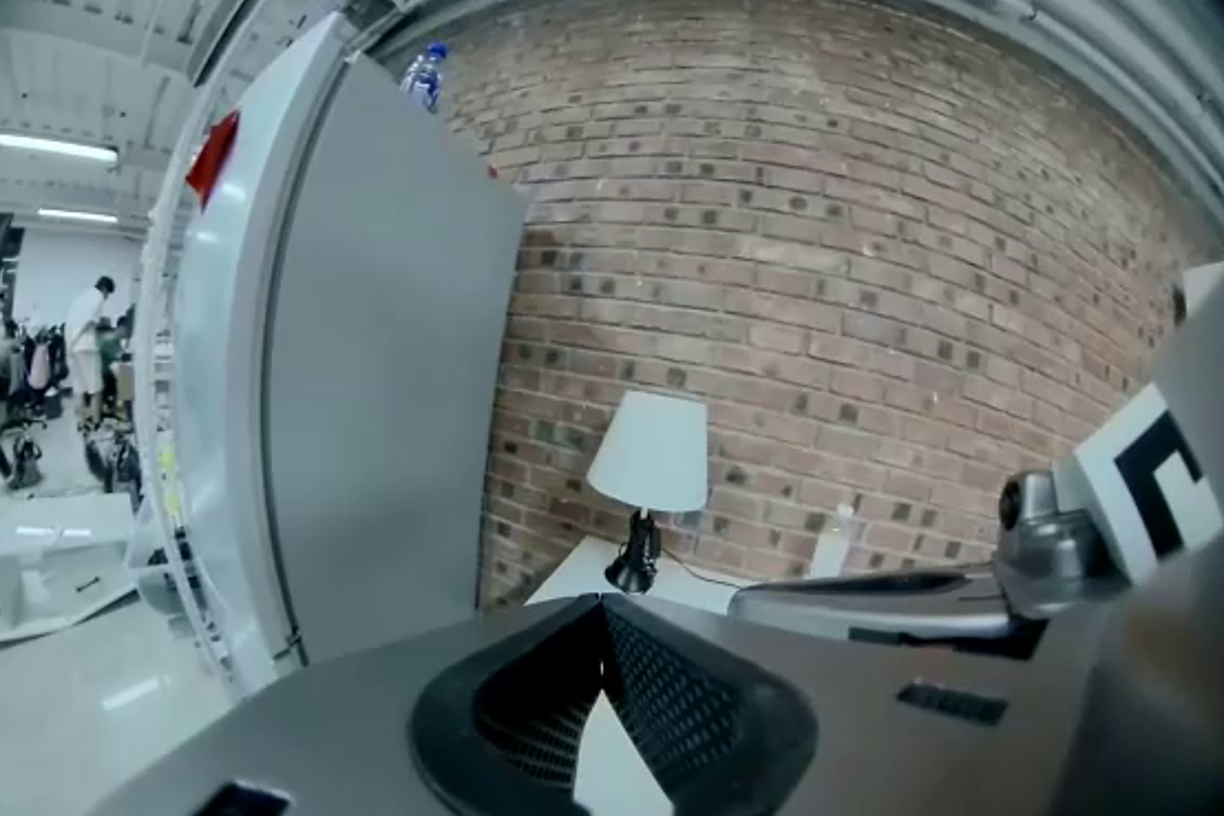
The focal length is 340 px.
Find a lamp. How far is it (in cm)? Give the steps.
Position in the image: (650, 461)
Edge pixels: (599, 492), (705, 492)
Size in the image = 705 - 599 = 106 px
True size ~ 17.4 cm
Depth = focal length * true size / size in the image = 340 * 17.4 / 106 = 55.8 cm
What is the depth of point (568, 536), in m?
0.80
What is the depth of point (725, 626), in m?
0.08
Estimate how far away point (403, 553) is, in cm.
56.0
